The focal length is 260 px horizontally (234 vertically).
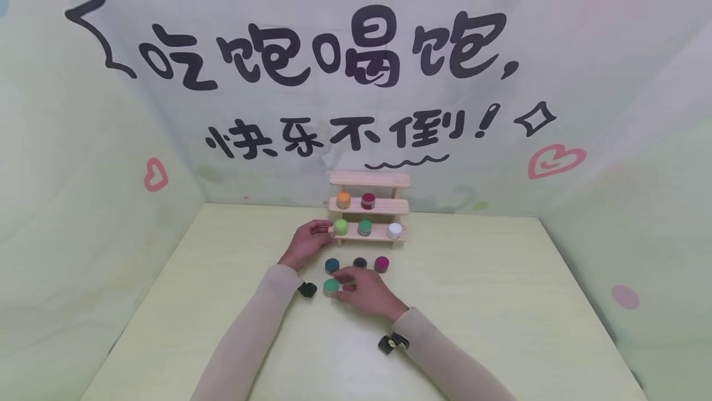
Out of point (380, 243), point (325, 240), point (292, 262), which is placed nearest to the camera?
point (292, 262)

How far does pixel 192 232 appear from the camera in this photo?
0.676m

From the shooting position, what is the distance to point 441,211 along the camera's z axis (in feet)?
2.420

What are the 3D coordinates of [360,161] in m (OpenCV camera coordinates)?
(0.007, -0.103, 0.632)

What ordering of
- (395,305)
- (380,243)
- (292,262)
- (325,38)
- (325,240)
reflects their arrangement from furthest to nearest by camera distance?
(380,243) > (325,240) > (292,262) > (395,305) > (325,38)

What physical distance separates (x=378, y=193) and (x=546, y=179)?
418mm

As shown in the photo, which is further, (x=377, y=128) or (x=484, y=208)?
(x=484, y=208)

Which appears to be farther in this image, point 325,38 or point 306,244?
point 306,244

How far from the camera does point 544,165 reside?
0.593 m

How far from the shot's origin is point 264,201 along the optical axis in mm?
757

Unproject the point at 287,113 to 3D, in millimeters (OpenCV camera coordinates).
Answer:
(-142, -195, 529)

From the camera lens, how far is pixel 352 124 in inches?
21.48

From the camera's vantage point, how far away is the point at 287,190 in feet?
2.360

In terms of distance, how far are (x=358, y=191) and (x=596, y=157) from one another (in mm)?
552

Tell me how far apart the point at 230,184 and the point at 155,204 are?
0.583 feet

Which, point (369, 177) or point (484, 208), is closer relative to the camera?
point (369, 177)

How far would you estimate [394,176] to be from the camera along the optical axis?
0.634 meters

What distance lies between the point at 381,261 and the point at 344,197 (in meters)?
0.189

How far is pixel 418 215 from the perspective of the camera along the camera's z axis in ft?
2.429

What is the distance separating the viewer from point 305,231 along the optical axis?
60.8cm

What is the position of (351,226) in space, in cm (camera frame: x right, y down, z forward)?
(-1.3, 7.3, 63.5)

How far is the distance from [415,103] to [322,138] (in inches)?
8.43

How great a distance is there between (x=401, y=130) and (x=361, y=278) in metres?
0.349
